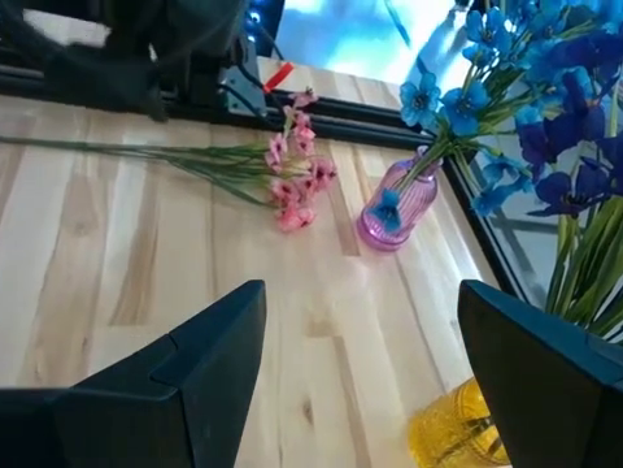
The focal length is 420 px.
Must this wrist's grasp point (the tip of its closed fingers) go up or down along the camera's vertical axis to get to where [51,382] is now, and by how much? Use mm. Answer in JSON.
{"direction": "down", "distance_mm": 93}

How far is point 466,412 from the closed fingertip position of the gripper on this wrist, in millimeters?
260

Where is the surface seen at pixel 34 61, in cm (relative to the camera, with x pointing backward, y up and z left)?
(-45.9, 18.4, 29.6)

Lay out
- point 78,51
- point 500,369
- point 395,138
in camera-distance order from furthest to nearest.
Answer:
point 395,138, point 78,51, point 500,369

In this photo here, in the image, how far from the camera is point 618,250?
0.650 ft

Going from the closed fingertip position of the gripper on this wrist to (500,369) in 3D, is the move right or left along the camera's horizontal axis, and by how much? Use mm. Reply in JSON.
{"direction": "right", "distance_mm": 23}

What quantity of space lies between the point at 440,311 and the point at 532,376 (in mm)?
416

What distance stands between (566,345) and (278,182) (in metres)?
0.434

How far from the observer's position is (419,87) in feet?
0.925

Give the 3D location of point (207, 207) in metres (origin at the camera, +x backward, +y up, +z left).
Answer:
(-0.466, 0.029, 0.113)

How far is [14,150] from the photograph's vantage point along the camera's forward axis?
0.438 meters

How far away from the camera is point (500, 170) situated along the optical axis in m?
0.314

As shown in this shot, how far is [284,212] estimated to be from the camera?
0.475 metres

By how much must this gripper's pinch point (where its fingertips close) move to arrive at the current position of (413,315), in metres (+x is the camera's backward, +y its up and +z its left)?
(-0.348, -0.071, -0.096)

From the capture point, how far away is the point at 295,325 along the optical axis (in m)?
0.409

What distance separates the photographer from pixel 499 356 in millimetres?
86

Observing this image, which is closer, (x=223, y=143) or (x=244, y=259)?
(x=244, y=259)

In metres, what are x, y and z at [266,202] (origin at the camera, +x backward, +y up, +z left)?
(-0.494, 0.037, 0.051)

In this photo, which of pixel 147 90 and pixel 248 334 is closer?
pixel 248 334

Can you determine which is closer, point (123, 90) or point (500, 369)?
point (500, 369)

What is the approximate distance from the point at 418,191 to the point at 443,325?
0.495 feet

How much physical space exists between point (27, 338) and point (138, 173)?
200mm

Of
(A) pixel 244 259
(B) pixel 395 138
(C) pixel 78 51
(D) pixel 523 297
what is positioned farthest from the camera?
(B) pixel 395 138

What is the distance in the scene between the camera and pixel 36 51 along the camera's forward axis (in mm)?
449

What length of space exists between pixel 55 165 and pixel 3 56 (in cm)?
16.5

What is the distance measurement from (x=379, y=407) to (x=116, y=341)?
23.5 cm

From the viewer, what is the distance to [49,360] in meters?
0.329
